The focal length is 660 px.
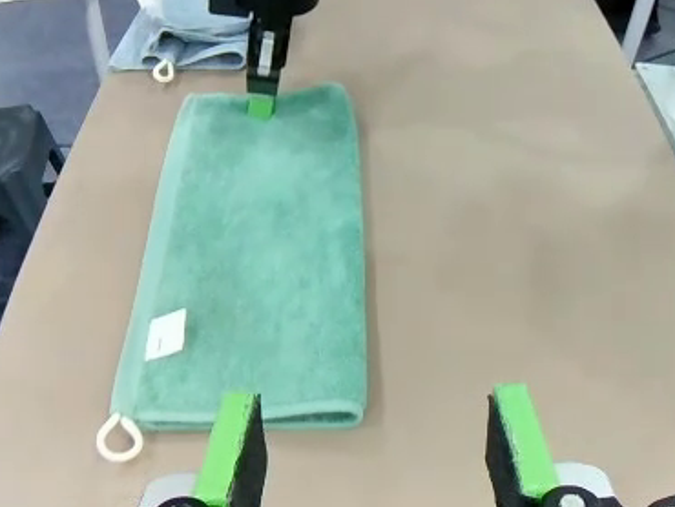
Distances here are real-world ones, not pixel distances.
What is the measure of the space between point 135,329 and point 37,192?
105.5cm

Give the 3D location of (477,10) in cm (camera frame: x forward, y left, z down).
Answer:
(78.2, -17.3, -30.7)

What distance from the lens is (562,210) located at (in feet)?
1.822

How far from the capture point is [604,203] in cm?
56.3

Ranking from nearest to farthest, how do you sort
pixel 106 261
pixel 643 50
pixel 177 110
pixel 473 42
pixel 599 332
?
pixel 599 332, pixel 106 261, pixel 177 110, pixel 473 42, pixel 643 50

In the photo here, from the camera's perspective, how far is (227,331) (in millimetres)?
471

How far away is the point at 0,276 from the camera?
5.095 feet

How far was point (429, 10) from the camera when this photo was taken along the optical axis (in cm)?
77.5

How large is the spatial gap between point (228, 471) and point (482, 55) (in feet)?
2.224

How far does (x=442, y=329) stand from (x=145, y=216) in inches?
10.44

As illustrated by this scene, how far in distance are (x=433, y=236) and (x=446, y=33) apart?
322 mm

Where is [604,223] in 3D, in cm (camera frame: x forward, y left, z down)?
(54.8, -23.4, -2.6)

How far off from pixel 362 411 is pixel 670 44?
258.1cm

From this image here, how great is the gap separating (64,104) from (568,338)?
2.060 m

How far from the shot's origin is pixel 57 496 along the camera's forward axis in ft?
1.267

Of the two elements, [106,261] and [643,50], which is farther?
[643,50]

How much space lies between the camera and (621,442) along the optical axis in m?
0.414

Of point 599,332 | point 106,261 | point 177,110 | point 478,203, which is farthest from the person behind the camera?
point 177,110

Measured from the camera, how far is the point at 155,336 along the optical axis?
0.468m

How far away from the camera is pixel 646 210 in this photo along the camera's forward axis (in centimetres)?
55.9

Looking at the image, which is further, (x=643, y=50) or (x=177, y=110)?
(x=643, y=50)

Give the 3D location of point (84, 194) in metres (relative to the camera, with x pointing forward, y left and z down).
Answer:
(0.566, 0.228, -0.053)

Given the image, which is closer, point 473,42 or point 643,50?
point 473,42
